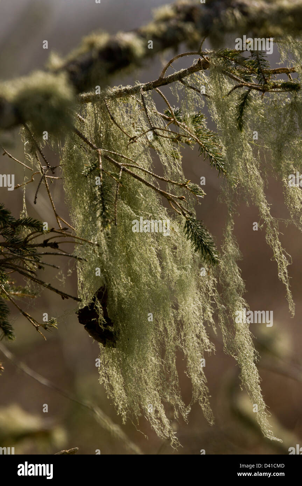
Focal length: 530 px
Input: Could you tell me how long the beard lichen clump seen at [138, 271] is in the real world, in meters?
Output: It's 0.310m long.
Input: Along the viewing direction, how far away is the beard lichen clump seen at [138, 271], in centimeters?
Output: Somewhere near 46.3cm.
